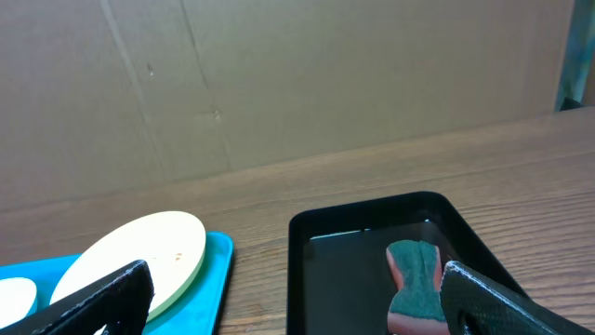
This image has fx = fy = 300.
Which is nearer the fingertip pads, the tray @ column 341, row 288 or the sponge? Closest is the sponge.
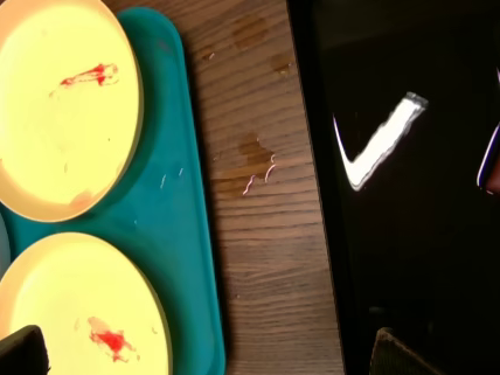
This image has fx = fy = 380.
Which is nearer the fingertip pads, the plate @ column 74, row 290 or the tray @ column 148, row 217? Closest is the tray.
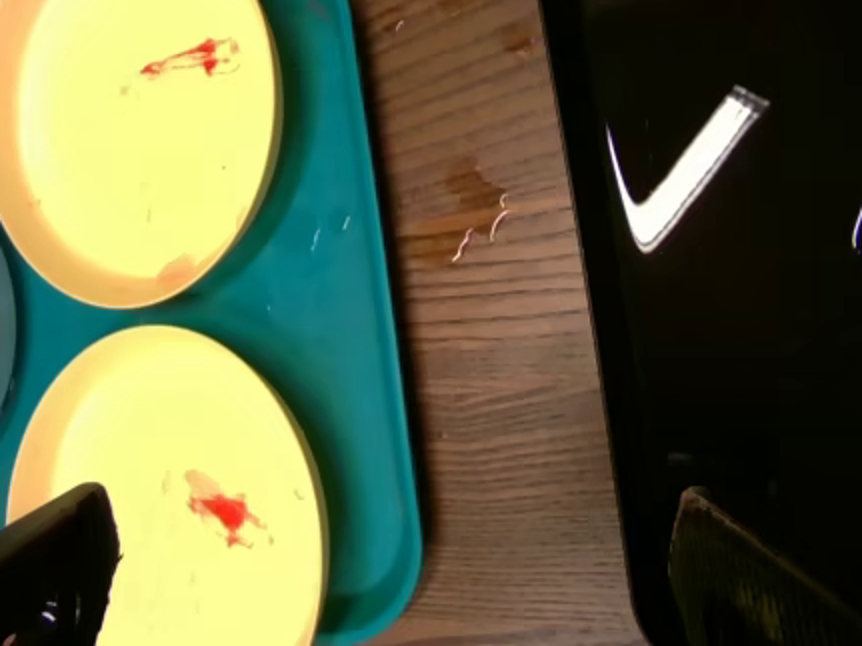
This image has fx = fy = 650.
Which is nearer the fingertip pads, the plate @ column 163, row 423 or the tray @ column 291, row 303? Closest is the tray.
